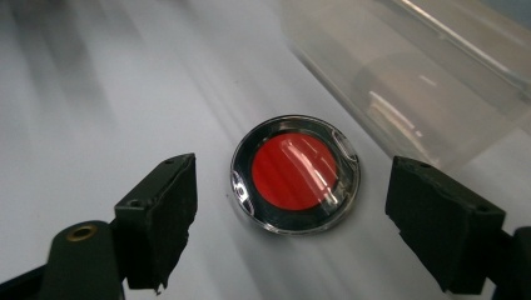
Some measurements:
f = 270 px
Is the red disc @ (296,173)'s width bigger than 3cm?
yes
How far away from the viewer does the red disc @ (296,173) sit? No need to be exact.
13cm
